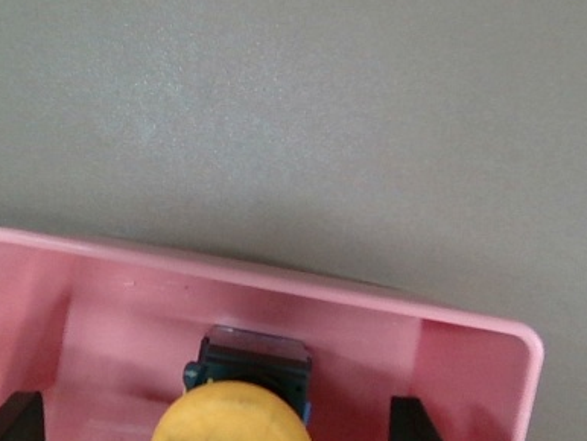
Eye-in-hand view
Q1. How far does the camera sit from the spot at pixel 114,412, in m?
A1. Approximately 0.213 m.

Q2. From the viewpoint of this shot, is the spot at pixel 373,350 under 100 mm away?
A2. no

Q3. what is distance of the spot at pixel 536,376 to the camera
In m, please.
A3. I'd estimate 0.157 m.

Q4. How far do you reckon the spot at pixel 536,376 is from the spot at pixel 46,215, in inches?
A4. Somewhere around 6.5 in.

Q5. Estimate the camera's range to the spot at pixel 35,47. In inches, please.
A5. Looks like 7.9 in.

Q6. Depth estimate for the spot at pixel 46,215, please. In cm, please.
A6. Roughly 20.7 cm from the viewpoint.

